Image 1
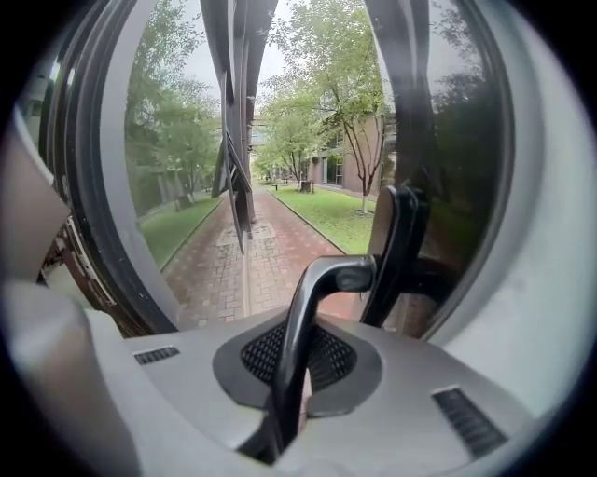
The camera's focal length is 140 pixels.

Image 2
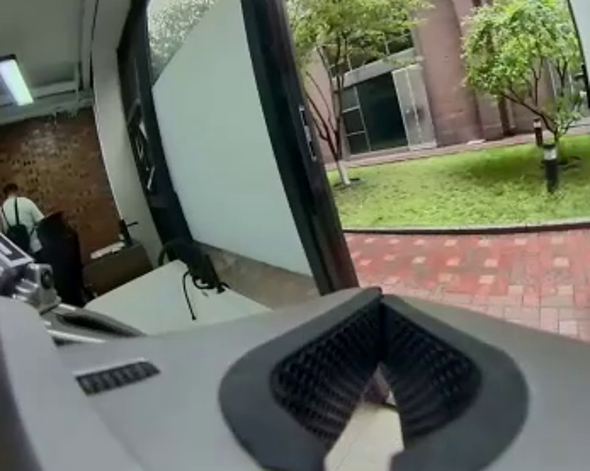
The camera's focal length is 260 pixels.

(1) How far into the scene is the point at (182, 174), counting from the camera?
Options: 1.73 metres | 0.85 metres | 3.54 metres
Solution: 1.73 metres
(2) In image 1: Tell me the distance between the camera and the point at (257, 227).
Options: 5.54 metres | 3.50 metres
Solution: 3.50 metres
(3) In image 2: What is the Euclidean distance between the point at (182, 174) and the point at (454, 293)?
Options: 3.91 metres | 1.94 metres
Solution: 1.94 metres
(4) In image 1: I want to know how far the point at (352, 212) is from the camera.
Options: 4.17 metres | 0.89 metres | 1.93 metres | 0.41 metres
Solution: 4.17 metres
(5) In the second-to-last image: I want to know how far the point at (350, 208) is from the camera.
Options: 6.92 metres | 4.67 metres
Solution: 4.67 metres
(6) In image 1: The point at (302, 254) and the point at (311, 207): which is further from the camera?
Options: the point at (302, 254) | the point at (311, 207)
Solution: the point at (311, 207)
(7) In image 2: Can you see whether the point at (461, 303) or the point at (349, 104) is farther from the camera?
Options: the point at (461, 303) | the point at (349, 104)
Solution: the point at (349, 104)
